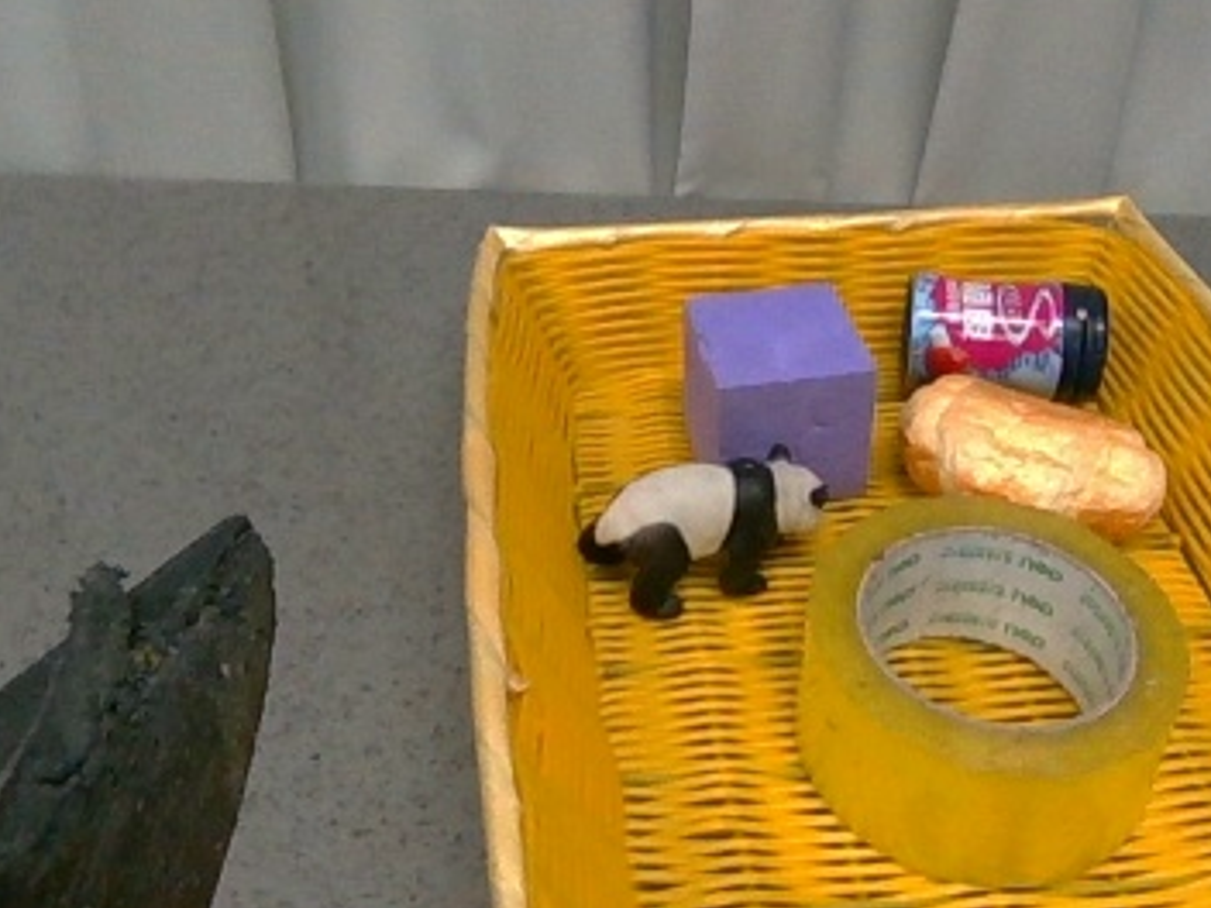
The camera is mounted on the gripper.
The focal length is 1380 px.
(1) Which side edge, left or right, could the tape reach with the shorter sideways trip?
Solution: right
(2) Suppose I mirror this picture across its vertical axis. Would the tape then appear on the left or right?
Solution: left
